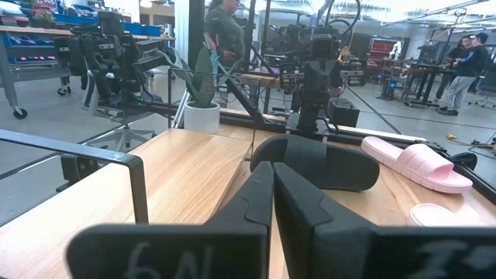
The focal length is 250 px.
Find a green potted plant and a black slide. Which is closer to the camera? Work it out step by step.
Green potted plant: pixel (43, 15), depth ≈ 291.0 cm
Black slide: pixel (338, 169), depth ≈ 45.2 cm
Depths: 45.2 < 291.0
Closer: black slide
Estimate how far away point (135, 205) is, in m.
0.13
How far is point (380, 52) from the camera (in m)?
4.35
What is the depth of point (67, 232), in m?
0.26
